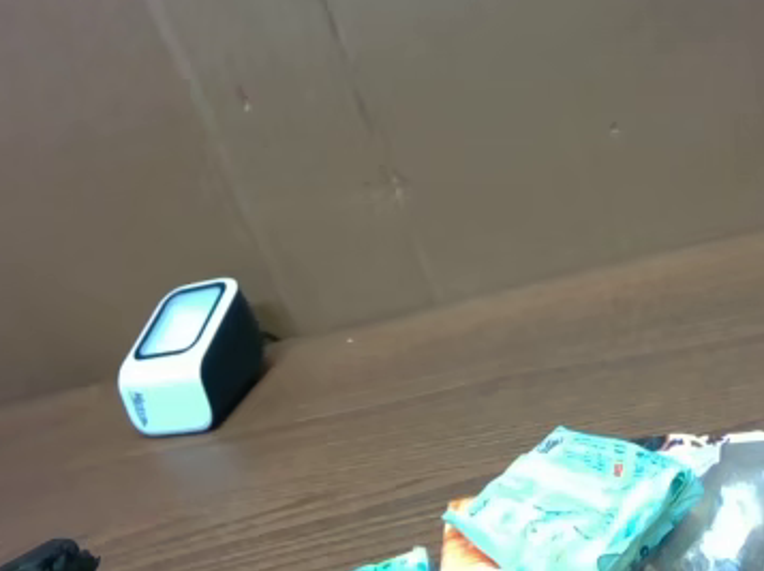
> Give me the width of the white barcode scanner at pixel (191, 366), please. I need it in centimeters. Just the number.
12.5
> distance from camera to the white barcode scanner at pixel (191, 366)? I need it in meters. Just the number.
0.553
